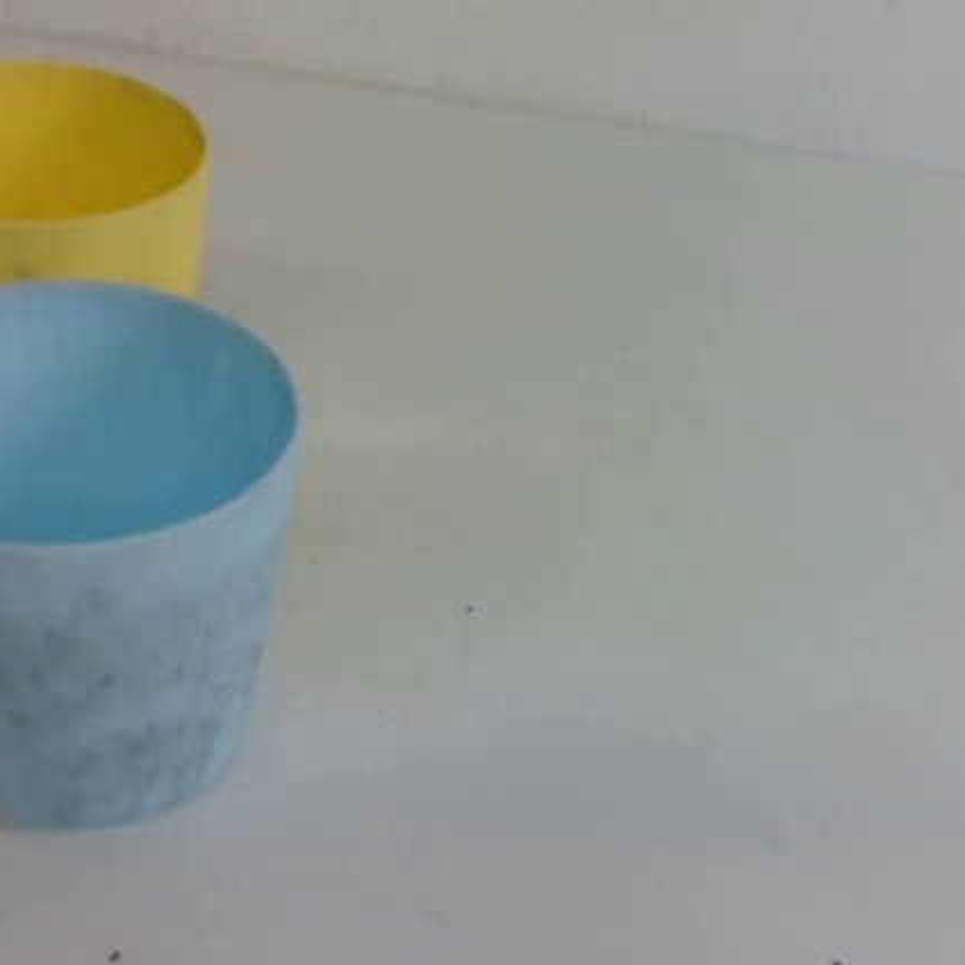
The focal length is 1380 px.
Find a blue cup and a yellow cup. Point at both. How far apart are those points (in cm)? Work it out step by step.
Blue cup: pixel (69, 549), depth ≈ 20.8 cm
Yellow cup: pixel (35, 192), depth ≈ 33.8 cm
Gap in the image plane ≈ 10.5 cm
Depth gap = 33.8 - 20.8 = 13.0 cm
Distance = sqrt(gap in the image plane^2 + depth gap^2) = sqrt(10.5^2 + 13.0^2) = 16.7 cm
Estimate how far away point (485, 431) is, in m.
0.386
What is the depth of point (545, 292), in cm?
44.4
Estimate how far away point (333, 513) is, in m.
0.352
